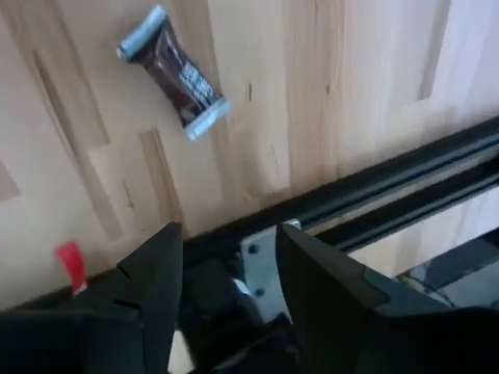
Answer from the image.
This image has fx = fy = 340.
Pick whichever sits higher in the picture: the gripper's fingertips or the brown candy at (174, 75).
The brown candy at (174, 75) is higher in the picture.

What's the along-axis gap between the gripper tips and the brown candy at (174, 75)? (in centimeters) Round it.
The forward distance from the fingertips along the gripper's pointing direction to the brown candy at (174, 75) is 9 centimeters.

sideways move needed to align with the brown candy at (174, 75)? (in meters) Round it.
The left-right offset of the brown candy at (174, 75) with respect to the end effector is 0.03 meters to the left.

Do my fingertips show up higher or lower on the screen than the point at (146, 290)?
The fingertips are higher in the 2D image.

